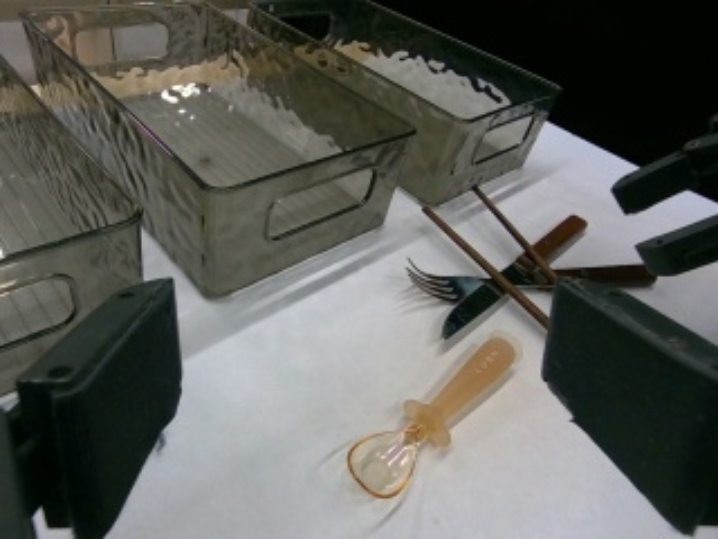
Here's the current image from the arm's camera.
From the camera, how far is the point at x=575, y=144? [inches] 21.3 inches
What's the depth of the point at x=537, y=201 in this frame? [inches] 17.1 inches
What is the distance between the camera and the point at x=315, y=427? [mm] 228 millimeters
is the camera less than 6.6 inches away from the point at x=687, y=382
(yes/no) Yes
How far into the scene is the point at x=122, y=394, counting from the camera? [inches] 2.7 inches
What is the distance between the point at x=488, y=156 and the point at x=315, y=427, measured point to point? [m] 0.271 meters
